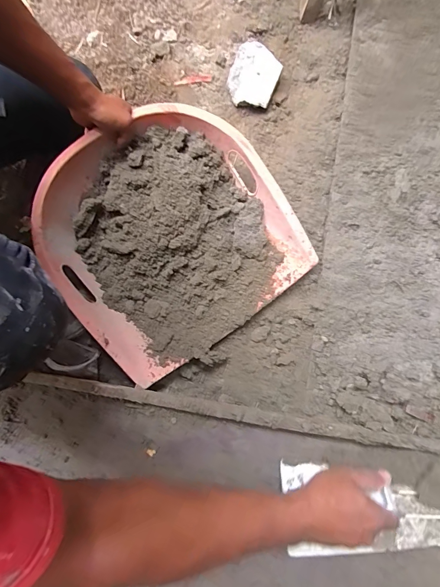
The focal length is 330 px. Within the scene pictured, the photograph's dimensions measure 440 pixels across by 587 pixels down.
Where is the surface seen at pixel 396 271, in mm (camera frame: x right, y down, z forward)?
(300, -38, 567)

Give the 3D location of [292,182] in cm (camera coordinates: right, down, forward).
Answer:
(14.8, -22.5, 67.8)

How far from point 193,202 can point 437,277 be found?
16.97 inches

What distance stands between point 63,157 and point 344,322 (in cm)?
55.9

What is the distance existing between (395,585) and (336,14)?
1.058m

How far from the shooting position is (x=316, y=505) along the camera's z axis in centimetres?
37.6

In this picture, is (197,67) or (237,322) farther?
(197,67)

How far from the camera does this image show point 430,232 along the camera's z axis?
574 mm

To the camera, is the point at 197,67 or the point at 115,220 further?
the point at 197,67

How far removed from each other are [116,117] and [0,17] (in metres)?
0.181

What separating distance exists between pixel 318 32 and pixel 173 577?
3.207 ft

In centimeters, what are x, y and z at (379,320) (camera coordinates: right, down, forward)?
(26.3, 4.5, 55.1)

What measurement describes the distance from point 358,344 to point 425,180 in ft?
1.052

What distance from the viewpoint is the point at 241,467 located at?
51.3 centimetres

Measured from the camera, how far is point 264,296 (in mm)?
604

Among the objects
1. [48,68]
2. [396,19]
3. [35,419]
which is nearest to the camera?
[48,68]

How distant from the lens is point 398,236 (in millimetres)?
584

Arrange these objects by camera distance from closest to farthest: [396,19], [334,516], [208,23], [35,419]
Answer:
[334,516] → [35,419] → [396,19] → [208,23]

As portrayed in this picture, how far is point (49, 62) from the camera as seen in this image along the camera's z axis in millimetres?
477

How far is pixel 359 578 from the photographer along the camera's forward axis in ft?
1.523

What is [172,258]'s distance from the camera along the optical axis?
1.959ft

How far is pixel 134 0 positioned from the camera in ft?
2.676

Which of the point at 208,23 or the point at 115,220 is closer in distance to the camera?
the point at 115,220
